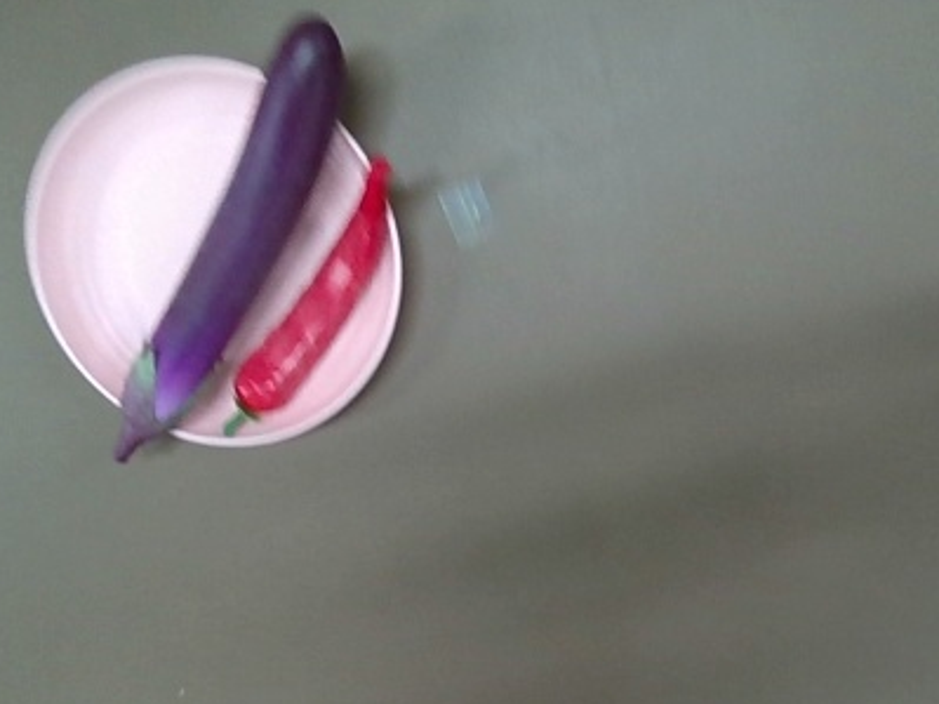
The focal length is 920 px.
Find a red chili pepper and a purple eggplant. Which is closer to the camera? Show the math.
Red chili pepper: at (295, 344), depth ≈ 48.5 cm
Purple eggplant: at (278, 165), depth ≈ 43.2 cm
Depths: 43.2 < 48.5
Closer: purple eggplant
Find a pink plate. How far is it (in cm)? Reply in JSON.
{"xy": [132, 165], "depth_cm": 48.2}
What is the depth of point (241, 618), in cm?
55.8
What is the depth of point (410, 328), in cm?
51.0
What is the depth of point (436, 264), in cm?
50.1
